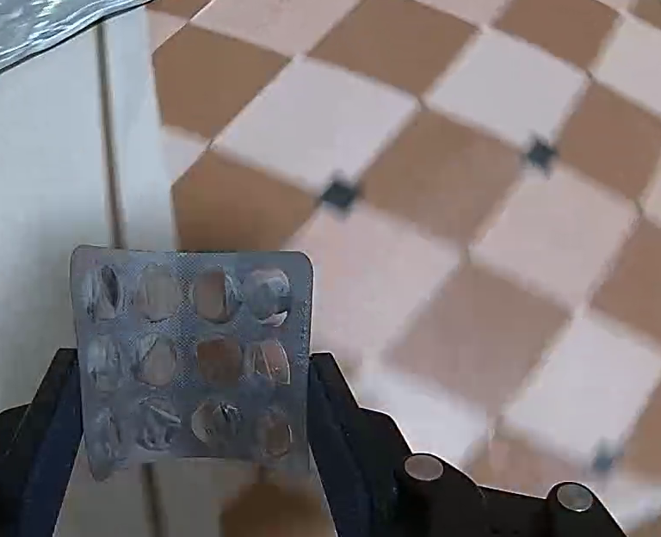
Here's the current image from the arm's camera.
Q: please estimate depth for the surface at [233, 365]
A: Around 115 mm.
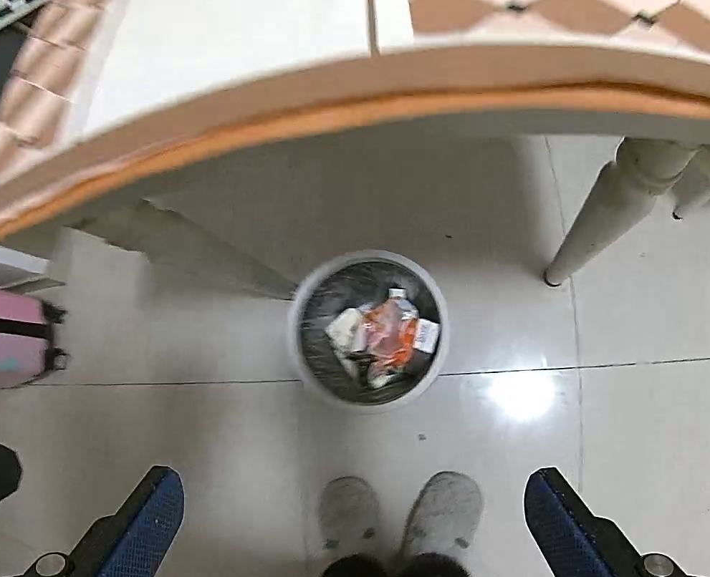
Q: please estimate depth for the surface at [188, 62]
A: Around 248 mm.
